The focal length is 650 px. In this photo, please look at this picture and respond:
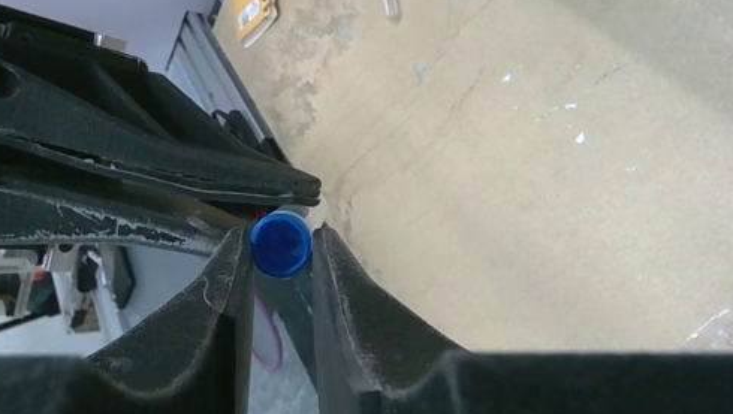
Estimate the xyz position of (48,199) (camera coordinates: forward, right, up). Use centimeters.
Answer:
(15.0, -7.7, 0.2)

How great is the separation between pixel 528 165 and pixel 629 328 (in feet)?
0.39

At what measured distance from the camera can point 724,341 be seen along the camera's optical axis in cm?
36.7

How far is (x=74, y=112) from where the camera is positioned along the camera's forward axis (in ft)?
0.48

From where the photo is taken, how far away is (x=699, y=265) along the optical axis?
375mm

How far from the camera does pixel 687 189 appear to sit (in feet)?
1.24

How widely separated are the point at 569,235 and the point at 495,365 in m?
0.42

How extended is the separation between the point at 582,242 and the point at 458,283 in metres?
0.11

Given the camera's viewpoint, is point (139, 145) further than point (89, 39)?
No

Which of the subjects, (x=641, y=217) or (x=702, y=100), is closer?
(x=702, y=100)

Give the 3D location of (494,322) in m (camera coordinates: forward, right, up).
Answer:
(0.481, 0.089, -0.081)

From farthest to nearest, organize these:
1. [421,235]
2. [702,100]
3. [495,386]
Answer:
[421,235] > [702,100] > [495,386]

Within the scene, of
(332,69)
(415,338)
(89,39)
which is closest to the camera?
(415,338)

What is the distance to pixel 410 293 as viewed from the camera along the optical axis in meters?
0.55

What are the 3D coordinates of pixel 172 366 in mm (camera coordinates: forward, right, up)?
(70, -21, -18)

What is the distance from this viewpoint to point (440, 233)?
517 mm

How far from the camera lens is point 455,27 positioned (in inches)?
19.65

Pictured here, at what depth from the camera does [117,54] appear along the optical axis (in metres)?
0.19

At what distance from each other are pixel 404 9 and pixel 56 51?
40.5 centimetres

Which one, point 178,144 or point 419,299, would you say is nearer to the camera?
point 178,144

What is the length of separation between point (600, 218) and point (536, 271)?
0.06m

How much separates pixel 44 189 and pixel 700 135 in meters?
0.34

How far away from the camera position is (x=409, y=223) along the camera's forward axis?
0.54 meters
